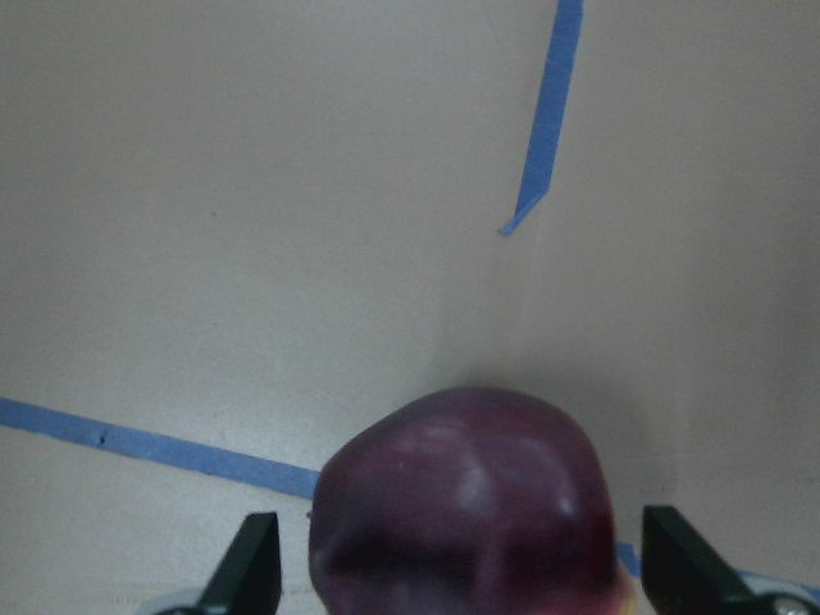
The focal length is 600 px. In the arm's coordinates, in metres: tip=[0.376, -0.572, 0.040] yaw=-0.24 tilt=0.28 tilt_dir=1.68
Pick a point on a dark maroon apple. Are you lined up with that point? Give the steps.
Dark maroon apple: pixel (463, 506)
Going straight down, the gripper lands at: (457, 523)
Gap right in the image ≈ 0.001 m
Gap up in the image ≈ 0.007 m
Image right, in the arm's axes = (cos(yaw), sin(yaw)) = (cos(-0.24), sin(-0.24)) = (0.971, -0.238)
Image up, in the arm's axes = (-sin(yaw), cos(yaw)) = (0.238, 0.971)
Move = gap right * image right + gap up * image up = 0.001 * (0.971, -0.238) + 0.007 * (0.238, 0.971) = (0.003, 0.007) m
New position = tip + move = (0.376, -0.572) + (0.003, 0.007) = (0.379, -0.565) m
Distance to move = sqrt(0.003^2 + 0.007^2) = 0.008 m
Lined up (within 0.02 m)? 0.008 < 0.02, so yes
